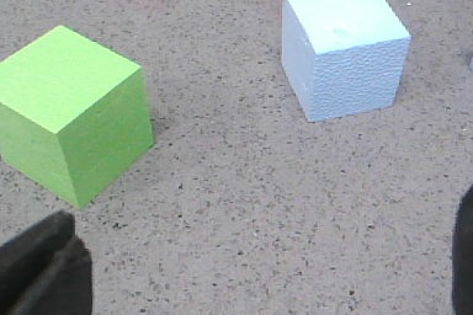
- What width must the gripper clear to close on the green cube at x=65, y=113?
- It's about 9 cm across.
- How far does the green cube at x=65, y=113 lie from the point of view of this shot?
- Looks like 29 cm.
